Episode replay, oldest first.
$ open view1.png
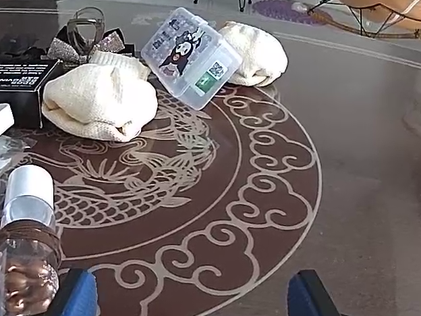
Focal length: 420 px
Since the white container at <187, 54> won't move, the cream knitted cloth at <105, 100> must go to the right in the image to meet it.
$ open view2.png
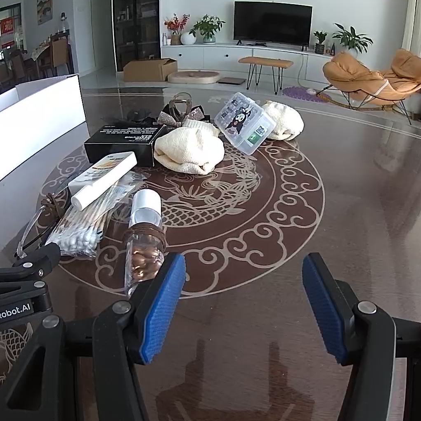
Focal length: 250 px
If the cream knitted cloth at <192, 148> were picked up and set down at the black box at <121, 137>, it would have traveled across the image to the left.
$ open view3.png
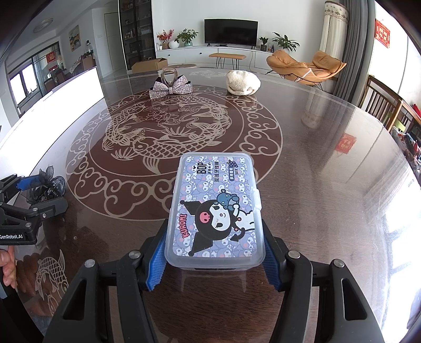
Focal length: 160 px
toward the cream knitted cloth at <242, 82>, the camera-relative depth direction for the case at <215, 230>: farther
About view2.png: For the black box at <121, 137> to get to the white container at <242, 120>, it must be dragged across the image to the right.
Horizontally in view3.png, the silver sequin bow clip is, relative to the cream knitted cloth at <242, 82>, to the left.
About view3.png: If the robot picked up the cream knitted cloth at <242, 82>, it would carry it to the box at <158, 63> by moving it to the left in the frame.
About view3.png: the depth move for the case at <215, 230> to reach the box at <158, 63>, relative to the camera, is farther
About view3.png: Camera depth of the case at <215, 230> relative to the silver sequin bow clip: closer.
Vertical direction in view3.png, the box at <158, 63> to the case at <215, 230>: down.
